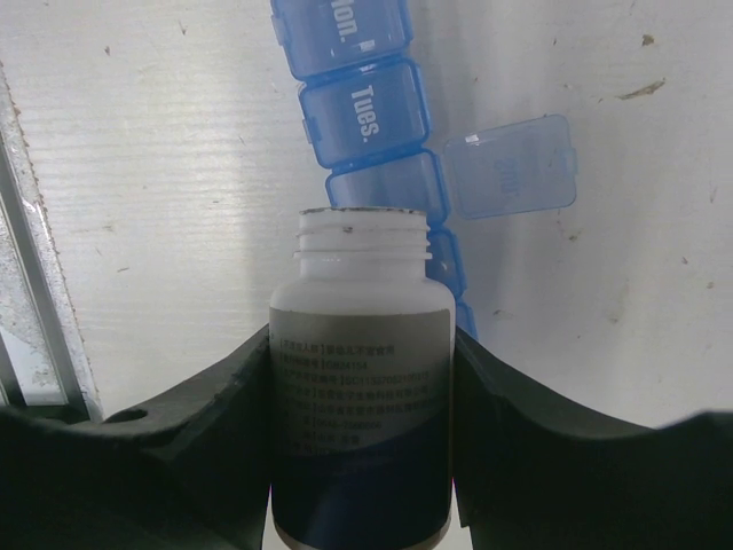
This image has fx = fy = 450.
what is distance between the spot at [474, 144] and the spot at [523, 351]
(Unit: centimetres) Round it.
Looks like 10 cm.
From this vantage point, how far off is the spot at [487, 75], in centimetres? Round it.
Somewhere near 16 cm.
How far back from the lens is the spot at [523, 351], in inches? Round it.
8 in.
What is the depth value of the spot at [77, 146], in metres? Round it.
Roughly 0.17 m.
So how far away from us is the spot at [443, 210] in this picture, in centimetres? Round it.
Roughly 15 cm from the viewpoint.
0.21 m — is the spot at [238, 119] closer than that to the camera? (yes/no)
Yes
